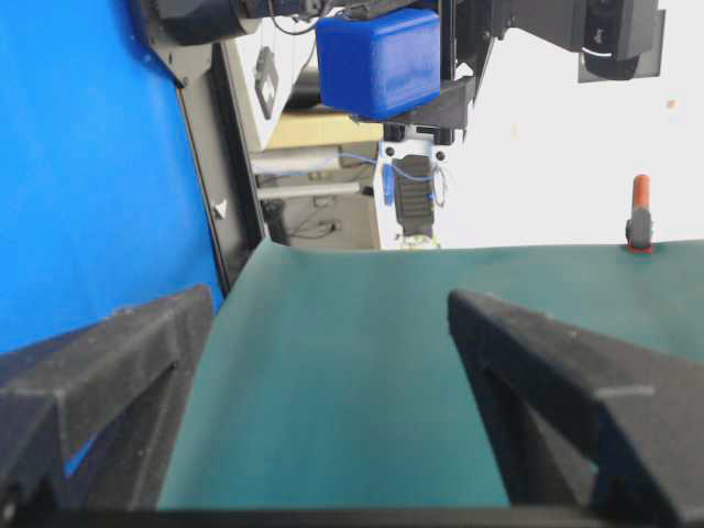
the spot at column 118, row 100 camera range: 64.2 cm
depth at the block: 29.2 cm
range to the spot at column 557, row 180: 307.4 cm
